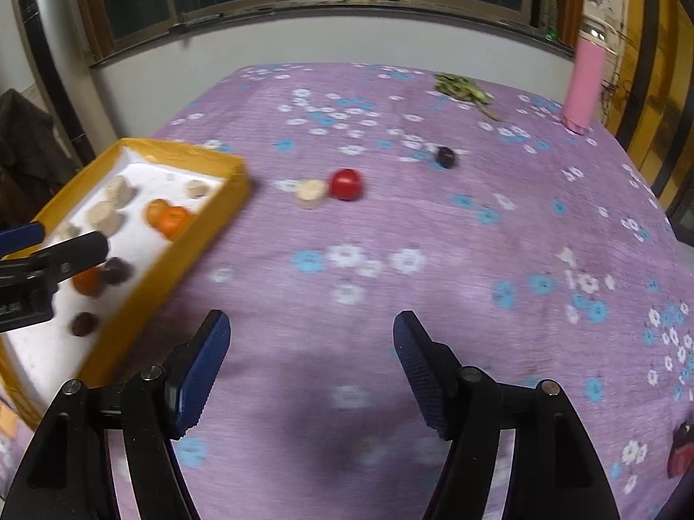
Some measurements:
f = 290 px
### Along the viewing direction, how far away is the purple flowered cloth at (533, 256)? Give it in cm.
roughly 21 centimeters

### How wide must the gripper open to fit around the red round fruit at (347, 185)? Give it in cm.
roughly 3 centimeters

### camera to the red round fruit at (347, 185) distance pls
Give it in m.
roughly 0.26 meters

